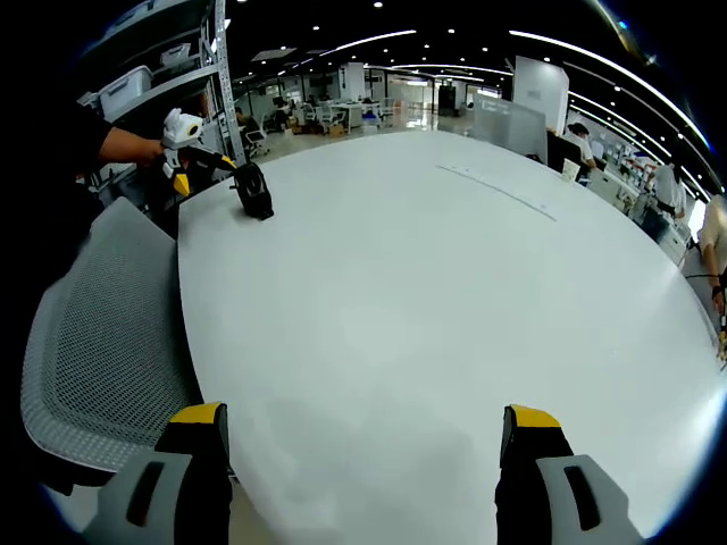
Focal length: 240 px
Operator: Which is the more distant of the spot at 417,86 and the tape measure @ 251,191? Format: JSON
Robot: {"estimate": "spot at 417,86"}
Operator: what is distance of the spot at 248,357 to the camera
Measure in mm. Format: JSON
Robot: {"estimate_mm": 186}
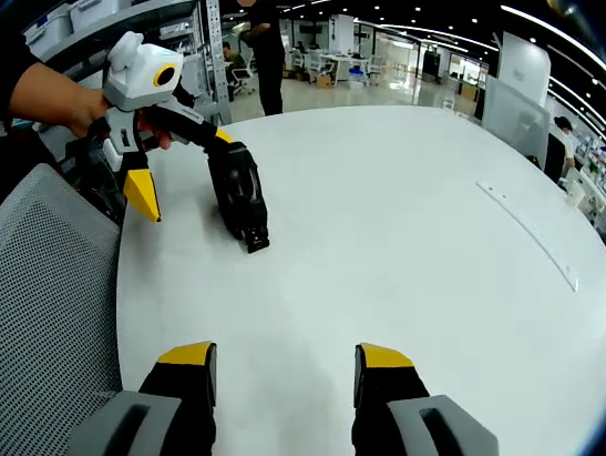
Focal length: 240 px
Operator: Which is the more distant of the spot at 166,160 and the tape measure @ 240,196? Format: JSON
Robot: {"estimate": "spot at 166,160"}
Operator: what is distance of the spot at 114,105 to the camera
Measure in mm. Format: JSON
Robot: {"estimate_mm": 154}
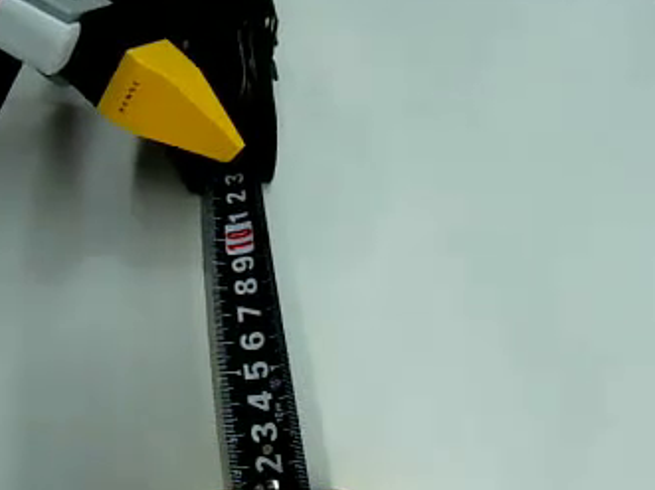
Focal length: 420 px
Operator: Which is the more distant of the blade @ 252,356 and the spot at 68,299? Format: JSON
Robot: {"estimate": "spot at 68,299"}
Operator: what is distance of the spot at 371,176 to the camera
Measure in mm. Format: JSON
Robot: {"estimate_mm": 184}
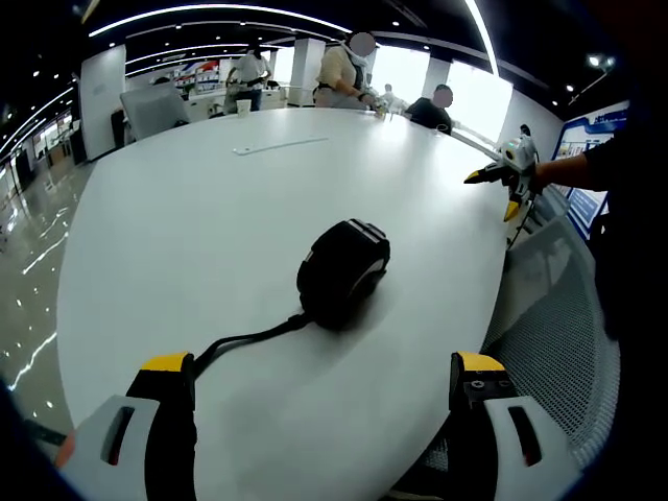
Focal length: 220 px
Operator: Which is the more distant of the spot at 284,79 and the tape measure @ 342,269? Format: JSON
Robot: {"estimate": "spot at 284,79"}
Operator: what is distance of the spot at 289,75 to the camera
Measure in mm. Format: JSON
Robot: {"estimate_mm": 4397}
